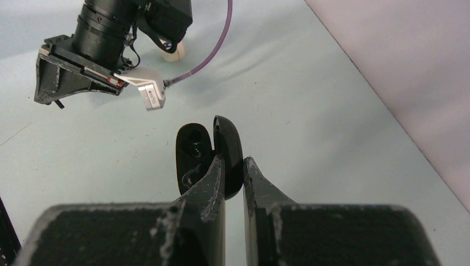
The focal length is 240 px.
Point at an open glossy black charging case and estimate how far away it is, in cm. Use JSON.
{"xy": [227, 147], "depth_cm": 14.6}
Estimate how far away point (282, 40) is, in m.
0.542
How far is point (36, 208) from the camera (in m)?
0.349
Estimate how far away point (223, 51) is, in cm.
50.0
